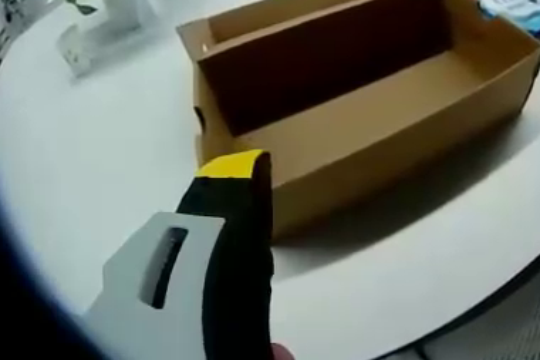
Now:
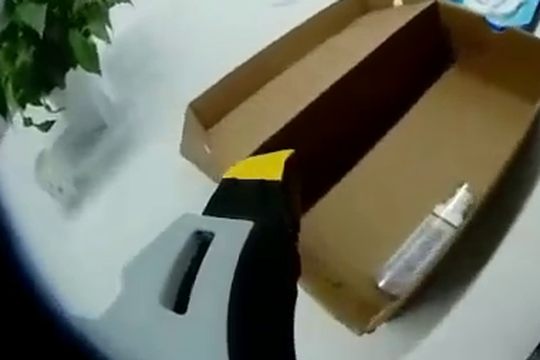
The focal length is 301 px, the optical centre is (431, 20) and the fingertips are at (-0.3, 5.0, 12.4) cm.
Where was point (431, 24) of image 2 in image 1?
[433, 4]
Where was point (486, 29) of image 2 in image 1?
[478, 14]
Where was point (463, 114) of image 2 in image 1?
[432, 85]
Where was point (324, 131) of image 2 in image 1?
[304, 64]
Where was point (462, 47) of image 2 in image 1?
[461, 35]
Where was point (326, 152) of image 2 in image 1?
[302, 84]
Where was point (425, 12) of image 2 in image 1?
out of view
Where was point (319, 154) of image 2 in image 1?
[291, 80]
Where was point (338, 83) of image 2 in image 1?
[324, 19]
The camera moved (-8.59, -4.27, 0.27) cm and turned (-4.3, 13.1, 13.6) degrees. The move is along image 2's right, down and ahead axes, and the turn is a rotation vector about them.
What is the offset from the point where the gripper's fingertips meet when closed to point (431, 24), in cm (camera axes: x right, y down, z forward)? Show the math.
Same point in image 1: (433, 4)
Lens distortion: small
Corrected for the turn = (433, 4) rotated by (4.3, -13.1, -13.6) degrees = (357, -11)
Parallax in x = 357 - 431 = -74 px
Pixels from centre = 357 - 431 = -74 px
Depth = (focal length · move right - pixels from centre · move ahead) / parallax = (301 · (-8.59) - (-74) · 0.27) / (-74) = (-2585.59 - (-19.98)) / (-74) = -2565.61 / (-74) = 34.7 cm
Right of the camera = (x - centre x) · depth / focal length = (431 - 431) · 34.7 / 301 = 0.0 cm
Down from the camera = (y - centre y) · depth / focal length = (24 - 20) · 34.7 / 301 = 0.5 cm
From the fingertips = (right, down, depth) - fingertips = (0.0, 0.5, 34.7) - (-0.3, 5.0, 12.4) = (0.3, -4.5, 22.3) cm
Would the fingertips close on that exact spot? no
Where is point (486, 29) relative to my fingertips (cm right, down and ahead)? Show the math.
Same point in image 1: (478, 14)
Lens distortion: small
Corrected for the turn = (478, 14) rotated by (4.3, -13.1, -13.6) degrees = (404, -11)
Parallax in x = 404 - 486 = -82 px
Pixels from centre = 404 - 431 = -27 px
Depth = (focal length · move right - pixels from centre · move ahead) / parallax = (301 · (-8.59) - (-27) · 0.27) / (-82) = (-2585.59 - (-7.29)) / (-82) = -2578.3 / (-82) = 31.4 cm
Right of the camera = (x - centre x) · depth / focal length = (486 - 431) · 31.4 / 301 = 5.7 cm
Down from the camera = (y - centre y) · depth / focal length = (29 - 20) · 31.4 / 301 = 0.9 cm
From the fingertips = (right, down, depth) - fingertips = (5.7, 0.9, 31.4) - (-0.3, 5.0, 12.4) = (6.0, -4.1, 19.0) cm
Would the fingertips close on that exact spot? no
